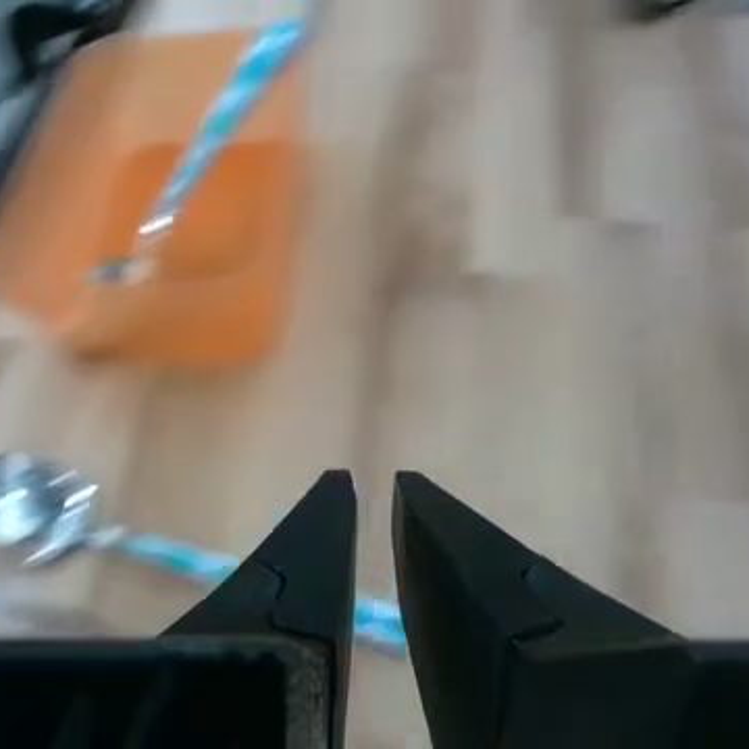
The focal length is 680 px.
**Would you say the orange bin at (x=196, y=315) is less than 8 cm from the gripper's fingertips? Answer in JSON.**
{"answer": false}

